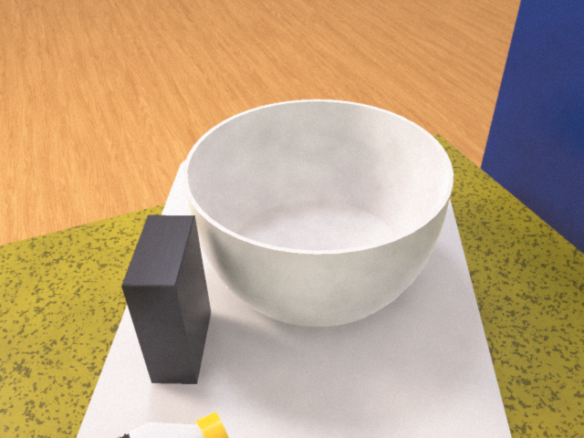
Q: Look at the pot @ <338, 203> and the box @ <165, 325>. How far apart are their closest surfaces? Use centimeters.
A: 0.4 cm.
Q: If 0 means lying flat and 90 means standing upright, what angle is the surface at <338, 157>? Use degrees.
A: 77 deg.
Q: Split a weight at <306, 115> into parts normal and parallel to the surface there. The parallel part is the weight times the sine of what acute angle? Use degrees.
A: 89 deg.
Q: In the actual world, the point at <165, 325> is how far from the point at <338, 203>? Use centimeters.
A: 25.3 cm.
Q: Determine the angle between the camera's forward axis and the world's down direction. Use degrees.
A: 50 deg.
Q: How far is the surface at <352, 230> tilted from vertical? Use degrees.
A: 90 deg.
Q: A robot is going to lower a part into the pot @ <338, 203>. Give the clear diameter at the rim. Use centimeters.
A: 20.6 cm.
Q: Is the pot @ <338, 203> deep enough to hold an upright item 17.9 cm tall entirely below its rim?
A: Nope.
